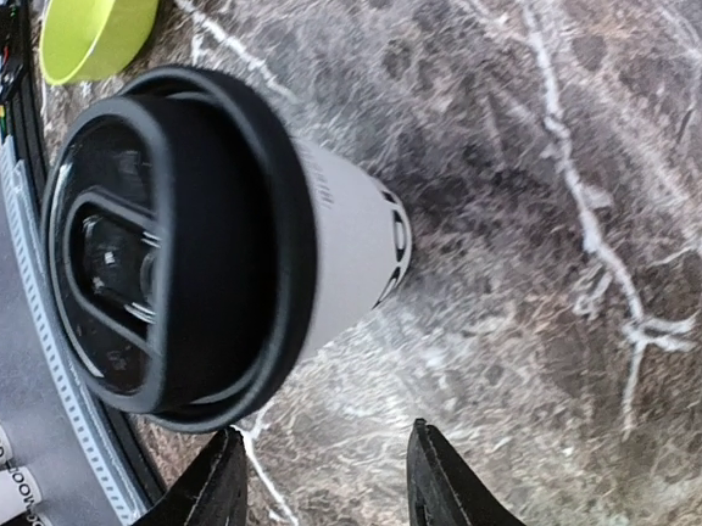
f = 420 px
the lime-green bowl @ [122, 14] separation from fingertips	25 cm
hand-cam up/down offset from the gripper's centerline to the black lid @ [182, 167]	7 cm up
the black lid @ [182, 167] left/right of gripper	left
